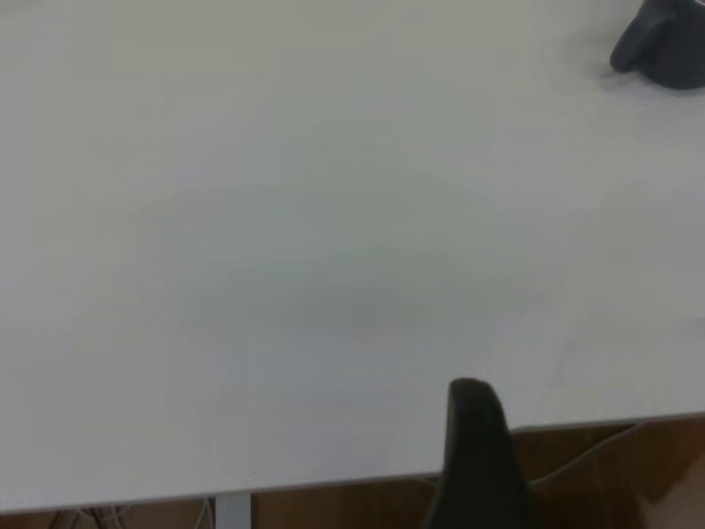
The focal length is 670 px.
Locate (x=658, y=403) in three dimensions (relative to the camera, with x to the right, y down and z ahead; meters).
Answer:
(0.209, 0.092, 0.478)

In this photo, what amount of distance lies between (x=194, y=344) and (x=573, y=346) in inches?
10.96

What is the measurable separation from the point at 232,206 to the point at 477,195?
198 mm

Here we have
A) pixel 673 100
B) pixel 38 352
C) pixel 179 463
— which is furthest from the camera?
pixel 673 100

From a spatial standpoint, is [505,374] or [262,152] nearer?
[505,374]

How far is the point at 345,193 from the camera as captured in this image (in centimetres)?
55.0

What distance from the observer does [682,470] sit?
1284mm

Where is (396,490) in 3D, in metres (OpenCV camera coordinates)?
(0.064, 0.387, 1.199)

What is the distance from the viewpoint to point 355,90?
592 millimetres

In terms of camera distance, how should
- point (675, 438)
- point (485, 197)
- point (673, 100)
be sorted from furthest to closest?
1. point (675, 438)
2. point (673, 100)
3. point (485, 197)

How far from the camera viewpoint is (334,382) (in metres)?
0.487

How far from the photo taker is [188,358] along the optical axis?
496 millimetres

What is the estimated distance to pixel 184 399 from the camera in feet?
1.588

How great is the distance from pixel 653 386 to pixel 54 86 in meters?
0.548

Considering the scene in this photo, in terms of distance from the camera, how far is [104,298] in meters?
0.517

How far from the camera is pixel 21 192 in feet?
1.821

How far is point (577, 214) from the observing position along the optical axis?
0.539 meters

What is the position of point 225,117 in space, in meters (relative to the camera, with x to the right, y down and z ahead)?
(-0.116, -0.134, 0.583)

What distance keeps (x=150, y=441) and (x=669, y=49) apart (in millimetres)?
503

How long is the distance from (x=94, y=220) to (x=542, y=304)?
35.7cm

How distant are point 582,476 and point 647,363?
87.6 cm

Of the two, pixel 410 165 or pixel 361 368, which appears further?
pixel 410 165

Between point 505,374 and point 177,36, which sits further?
point 177,36
